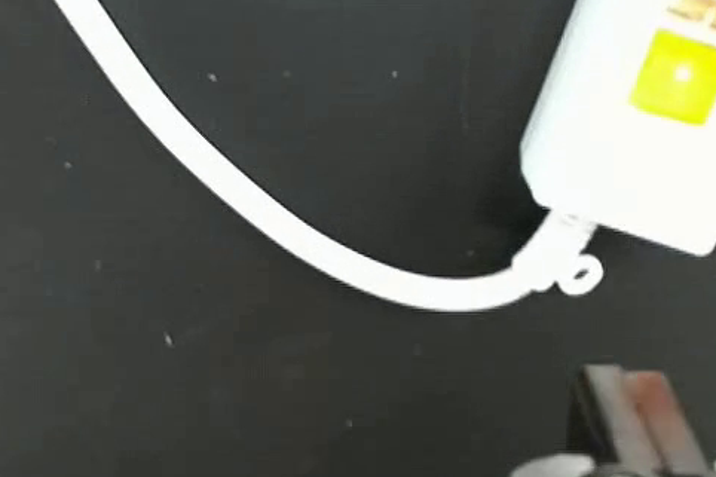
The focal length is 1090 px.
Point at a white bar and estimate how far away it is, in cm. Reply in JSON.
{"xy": [640, 164], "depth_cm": 27.1}
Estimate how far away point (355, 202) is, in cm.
31.2
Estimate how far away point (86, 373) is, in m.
0.338
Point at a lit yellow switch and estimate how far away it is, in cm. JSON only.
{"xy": [684, 79], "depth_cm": 26.1}
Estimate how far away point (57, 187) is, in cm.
30.9
